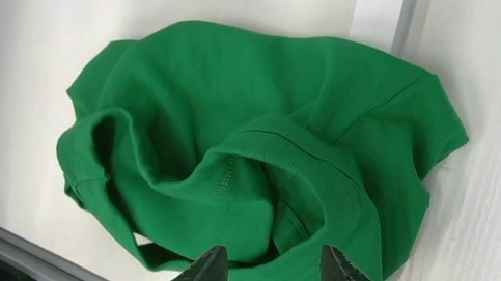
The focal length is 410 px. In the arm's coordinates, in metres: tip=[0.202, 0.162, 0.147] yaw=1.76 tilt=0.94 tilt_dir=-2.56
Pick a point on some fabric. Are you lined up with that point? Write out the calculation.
Fabric: pixel (268, 147)
Where the gripper would land if lowered vertically: (337, 233)
Gap right in the image: about -0.031 m
Gap up in the image: about 0.045 m
Image right, in the arm's axes = (cos(yaw), sin(yaw)) = (cos(1.76), sin(1.76)) = (-0.188, 0.982)
Image up, in the arm's axes = (-sin(yaw), cos(yaw)) = (-0.982, -0.188)
Move = gap right * image right + gap up * image up = -0.031 * (-0.188, 0.982) + 0.045 * (-0.982, -0.188) = (-0.038, -0.039) m
Target = tip + move = (0.202, 0.162) + (-0.038, -0.039) = (0.164, 0.123) m
Length of the move = sqrt((-0.038)^2 + (-0.039)^2) = 0.054 m
Lined up (within 0.02 m)? 0.054 >= 0.02, so no
